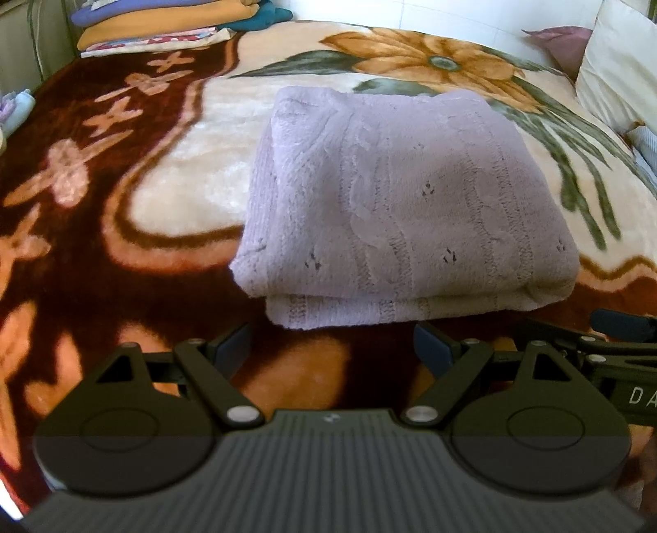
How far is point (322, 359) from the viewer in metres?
0.16

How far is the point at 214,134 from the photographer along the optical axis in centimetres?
27.1

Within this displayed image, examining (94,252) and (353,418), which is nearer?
(353,418)

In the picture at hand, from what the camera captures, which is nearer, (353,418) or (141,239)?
(353,418)

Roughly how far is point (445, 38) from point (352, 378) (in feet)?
2.67

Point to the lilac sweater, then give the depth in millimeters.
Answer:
(403, 204), 166 millimeters

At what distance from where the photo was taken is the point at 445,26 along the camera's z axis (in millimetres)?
705

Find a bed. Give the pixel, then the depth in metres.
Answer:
(172, 197), 0.213 metres

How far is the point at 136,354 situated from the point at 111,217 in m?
0.18

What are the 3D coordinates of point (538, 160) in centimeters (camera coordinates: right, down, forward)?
(24.1, -10.9, 28.8)

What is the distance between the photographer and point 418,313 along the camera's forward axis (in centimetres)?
16.8

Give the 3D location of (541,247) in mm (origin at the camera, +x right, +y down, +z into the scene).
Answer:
(118, -3, 144)

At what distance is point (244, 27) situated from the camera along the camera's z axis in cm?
51.8

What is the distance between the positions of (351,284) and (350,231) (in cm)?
2.6

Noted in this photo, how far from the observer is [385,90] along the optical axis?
364mm

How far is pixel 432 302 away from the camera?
0.17 meters

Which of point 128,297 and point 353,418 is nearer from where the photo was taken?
point 353,418

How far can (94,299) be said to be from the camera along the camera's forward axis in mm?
156

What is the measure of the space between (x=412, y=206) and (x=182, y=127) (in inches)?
10.47
